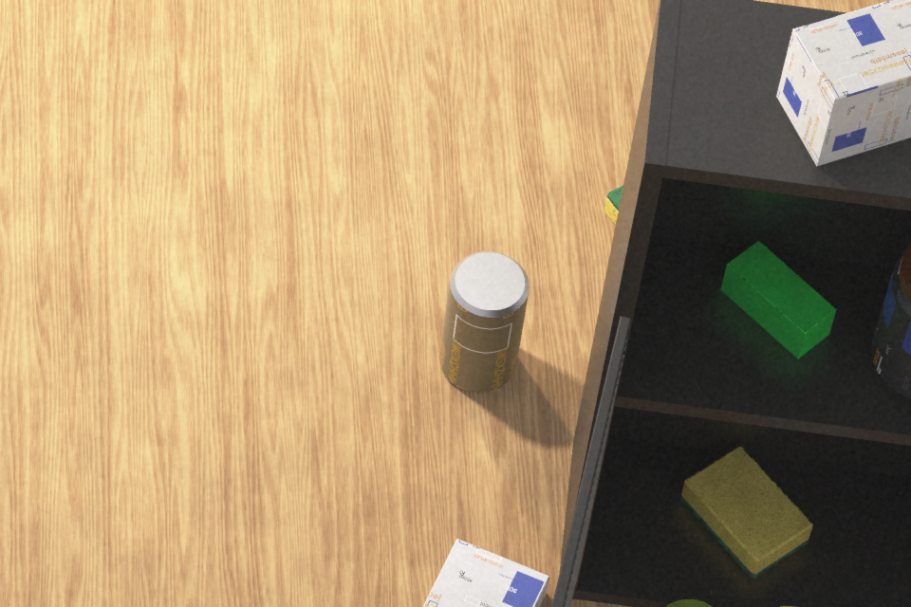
The image puts the block @ [778, 299] at a depth of 284 centimeters.
Of the can @ [484, 321] and the surface at [768, 102], the camera is closer to the surface at [768, 102].
Along the camera's viewing axis, the surface at [677, 594] is 307 centimeters out.
Relative to the camera, the sponge @ [746, 511] sits at a depth of 308 centimeters.
The depth of the surface at [280, 408] is 316 centimeters.
